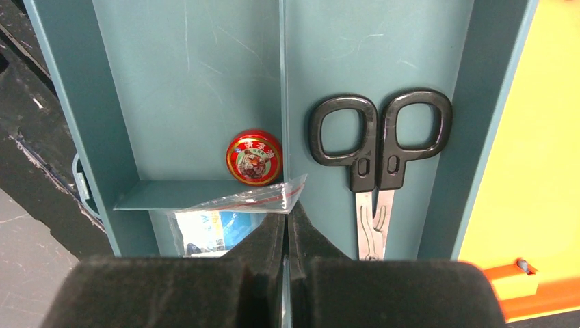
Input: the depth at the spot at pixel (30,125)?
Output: The spot at pixel (30,125) lies at roughly 28.3 cm from the camera.
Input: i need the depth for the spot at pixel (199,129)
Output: Relative to the camera, the spot at pixel (199,129) sits at a depth of 13.7 cm.
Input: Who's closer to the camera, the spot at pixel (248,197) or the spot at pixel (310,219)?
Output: Of the spot at pixel (248,197) and the spot at pixel (310,219), the shallower in depth is the spot at pixel (248,197).
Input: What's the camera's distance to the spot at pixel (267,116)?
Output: The spot at pixel (267,116) has a depth from the camera of 13.5 cm.
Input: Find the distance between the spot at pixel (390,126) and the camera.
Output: The distance from the camera to the spot at pixel (390,126) is 13.3 cm.
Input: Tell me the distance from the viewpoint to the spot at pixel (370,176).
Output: The estimated depth of the spot at pixel (370,176) from the camera is 14.1 cm.
